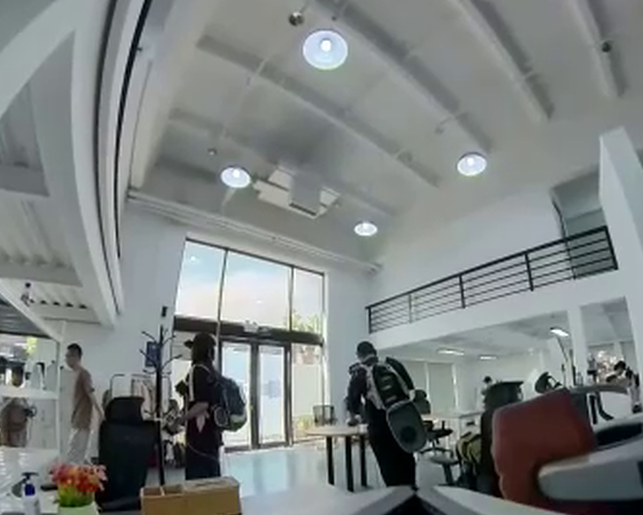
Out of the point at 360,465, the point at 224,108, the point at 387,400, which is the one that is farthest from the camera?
the point at 224,108

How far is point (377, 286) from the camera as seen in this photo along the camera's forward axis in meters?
7.513

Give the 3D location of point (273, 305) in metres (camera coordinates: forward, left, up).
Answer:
(6.910, 1.136, -1.085)

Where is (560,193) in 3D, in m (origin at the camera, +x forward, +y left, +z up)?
(4.335, -4.213, 1.474)

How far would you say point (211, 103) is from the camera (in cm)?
528.7

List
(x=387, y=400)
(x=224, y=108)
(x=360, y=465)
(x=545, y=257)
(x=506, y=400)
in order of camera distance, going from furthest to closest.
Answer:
(x=224, y=108) > (x=545, y=257) > (x=360, y=465) > (x=387, y=400) > (x=506, y=400)

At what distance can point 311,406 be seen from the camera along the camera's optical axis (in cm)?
611.8

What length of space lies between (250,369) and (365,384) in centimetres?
444.0

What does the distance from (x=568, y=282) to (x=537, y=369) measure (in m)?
1.851

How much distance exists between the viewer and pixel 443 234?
20.390ft

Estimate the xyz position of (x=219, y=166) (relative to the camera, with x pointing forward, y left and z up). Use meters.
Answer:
(6.439, 2.150, 1.922)

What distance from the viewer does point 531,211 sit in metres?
4.588

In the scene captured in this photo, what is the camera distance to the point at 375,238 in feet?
26.360

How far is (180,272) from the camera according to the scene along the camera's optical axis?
20.626 feet

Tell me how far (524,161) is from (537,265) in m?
2.164

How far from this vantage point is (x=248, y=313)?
658.5 cm

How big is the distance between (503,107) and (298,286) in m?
5.800

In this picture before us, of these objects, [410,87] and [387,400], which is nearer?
[387,400]

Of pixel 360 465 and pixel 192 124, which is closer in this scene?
pixel 360 465

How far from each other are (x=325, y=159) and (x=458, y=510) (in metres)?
6.528

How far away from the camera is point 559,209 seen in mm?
4280

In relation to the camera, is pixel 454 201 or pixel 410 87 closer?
pixel 410 87

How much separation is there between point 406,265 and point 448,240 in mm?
1246
